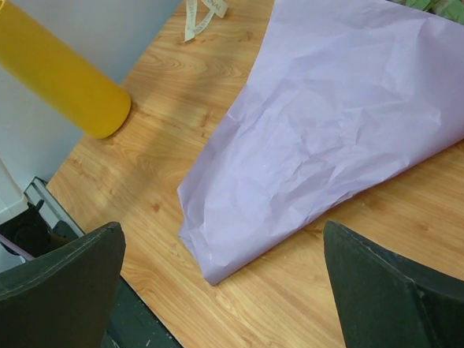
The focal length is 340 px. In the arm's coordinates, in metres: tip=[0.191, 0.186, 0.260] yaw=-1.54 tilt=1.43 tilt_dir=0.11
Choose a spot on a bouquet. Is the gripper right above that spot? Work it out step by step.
Bouquet: at (384, 76)
Going straight down, the gripper lands at: (341, 317)
Offset right in the picture: about 0.097 m
Offset up in the picture: about 0.207 m
Picture right, in the arm's axes = (cos(yaw), sin(yaw)) = (cos(-1.54), sin(-1.54)) = (0.031, -1.000)
Picture up, in the arm's axes = (-sin(yaw), cos(yaw)) = (1.000, 0.031)
Move = offset right * picture right + offset up * picture up = 0.097 * (0.031, -1.000) + 0.207 * (1.000, 0.031) = (0.210, -0.091) m
Goal = tip + move = (0.191, 0.186) + (0.210, -0.091) = (0.401, 0.095) m
Length of the move = sqrt(0.210^2 + (-0.091)^2) = 0.229 m
Lined up (within 0.02 m)? 0.229 >= 0.02, so no
